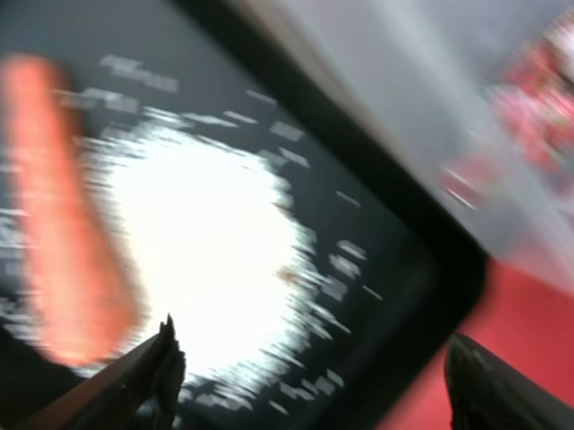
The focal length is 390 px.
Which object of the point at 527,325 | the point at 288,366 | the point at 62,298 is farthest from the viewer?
the point at 527,325

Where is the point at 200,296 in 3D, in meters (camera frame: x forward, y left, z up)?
(0.199, 0.043, -0.041)

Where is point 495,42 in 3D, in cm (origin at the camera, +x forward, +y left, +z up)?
(20.4, -11.4, 9.5)

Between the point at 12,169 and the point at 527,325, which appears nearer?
the point at 12,169

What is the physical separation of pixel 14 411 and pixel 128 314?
0.083 metres

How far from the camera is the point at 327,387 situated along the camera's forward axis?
21.6 centimetres

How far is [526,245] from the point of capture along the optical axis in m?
0.217

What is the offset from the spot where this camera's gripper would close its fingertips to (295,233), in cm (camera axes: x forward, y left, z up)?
(10.8, 0.1, 2.5)

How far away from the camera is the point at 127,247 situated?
19.2 centimetres

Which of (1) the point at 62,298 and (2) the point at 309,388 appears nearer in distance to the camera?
(1) the point at 62,298

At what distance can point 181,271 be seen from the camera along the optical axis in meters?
0.197

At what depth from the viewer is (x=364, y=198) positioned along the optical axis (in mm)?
206

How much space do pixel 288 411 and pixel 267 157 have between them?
0.140 metres

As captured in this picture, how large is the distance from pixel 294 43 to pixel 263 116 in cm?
3.9

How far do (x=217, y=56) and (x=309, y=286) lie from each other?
0.406ft

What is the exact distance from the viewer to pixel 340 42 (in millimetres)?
194

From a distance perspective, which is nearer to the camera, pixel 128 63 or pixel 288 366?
pixel 128 63

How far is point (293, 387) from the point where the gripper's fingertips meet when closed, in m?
0.133

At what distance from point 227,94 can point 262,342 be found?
12.8 centimetres

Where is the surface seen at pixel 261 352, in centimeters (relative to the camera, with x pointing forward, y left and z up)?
(20.7, 1.3, -7.4)

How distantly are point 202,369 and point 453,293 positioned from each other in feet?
0.480

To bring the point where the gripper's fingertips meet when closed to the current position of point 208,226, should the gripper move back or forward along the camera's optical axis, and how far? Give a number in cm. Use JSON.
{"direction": "forward", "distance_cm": 10.1}

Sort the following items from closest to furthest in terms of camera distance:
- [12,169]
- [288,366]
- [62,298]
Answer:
[62,298]
[12,169]
[288,366]

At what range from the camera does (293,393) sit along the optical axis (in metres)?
0.213

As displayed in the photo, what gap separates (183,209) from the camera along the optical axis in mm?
193

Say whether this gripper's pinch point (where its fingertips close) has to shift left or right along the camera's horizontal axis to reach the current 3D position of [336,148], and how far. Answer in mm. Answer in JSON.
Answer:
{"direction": "right", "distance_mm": 20}

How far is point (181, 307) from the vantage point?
0.198 meters
